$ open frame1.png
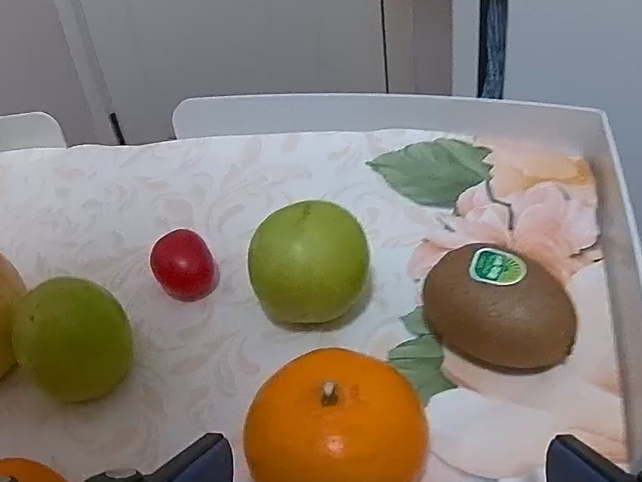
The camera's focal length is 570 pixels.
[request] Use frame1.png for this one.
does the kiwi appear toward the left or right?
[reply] Right
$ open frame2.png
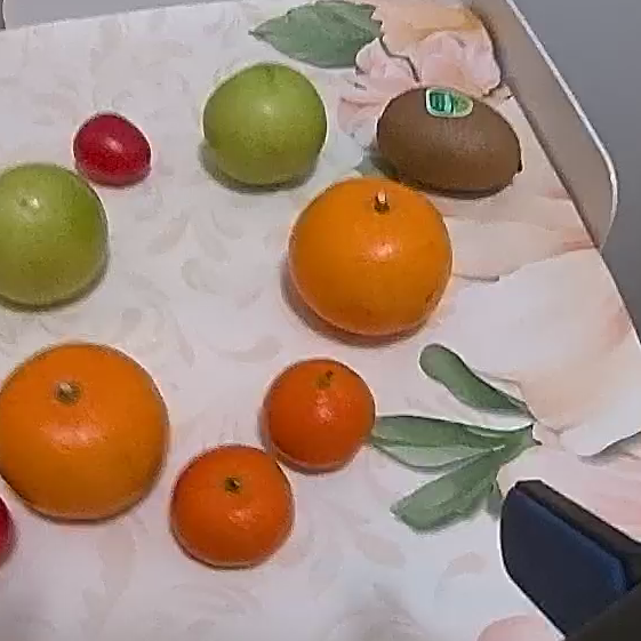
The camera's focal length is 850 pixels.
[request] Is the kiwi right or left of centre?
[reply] Right
